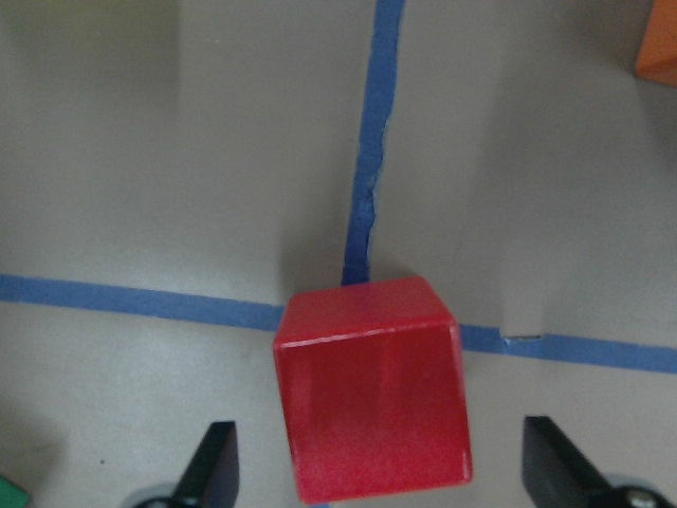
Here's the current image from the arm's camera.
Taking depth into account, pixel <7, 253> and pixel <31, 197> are 2.3 cm apart.
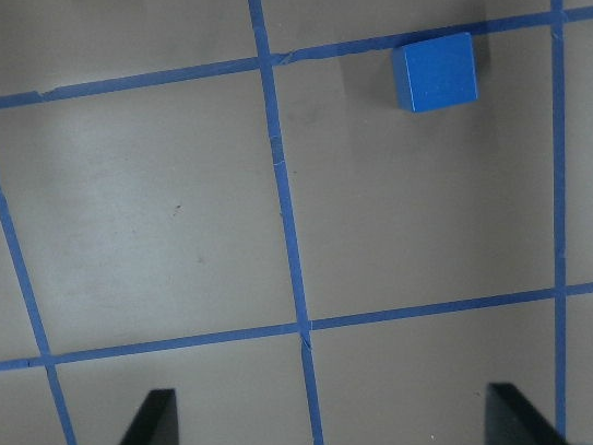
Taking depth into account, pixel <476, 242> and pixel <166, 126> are 28.9 cm apart.
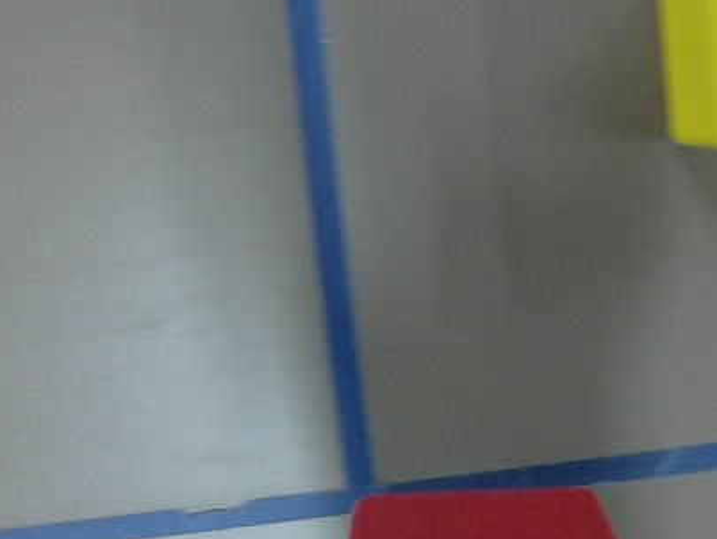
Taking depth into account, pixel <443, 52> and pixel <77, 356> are 15.6 cm apart.
